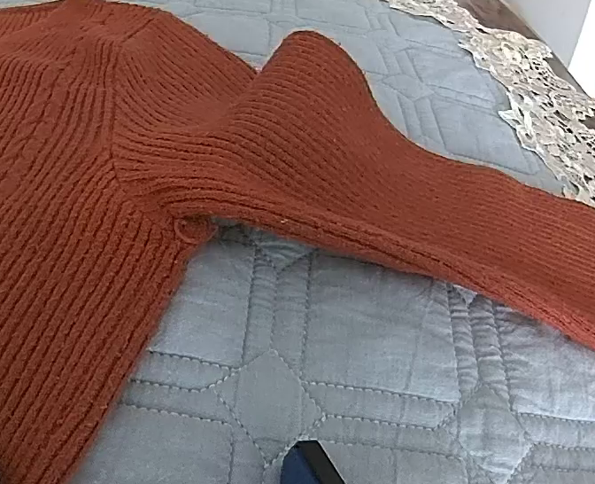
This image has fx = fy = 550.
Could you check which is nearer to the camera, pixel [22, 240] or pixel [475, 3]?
pixel [22, 240]
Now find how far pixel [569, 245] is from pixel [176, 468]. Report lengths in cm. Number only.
15.8
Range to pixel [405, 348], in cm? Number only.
15.0
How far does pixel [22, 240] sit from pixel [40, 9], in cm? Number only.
19.9
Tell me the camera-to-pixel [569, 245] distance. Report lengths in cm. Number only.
18.8
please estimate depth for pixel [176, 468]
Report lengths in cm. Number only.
11.2
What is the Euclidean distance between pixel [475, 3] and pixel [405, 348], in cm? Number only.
40.2
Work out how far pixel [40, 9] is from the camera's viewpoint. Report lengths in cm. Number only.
26.8
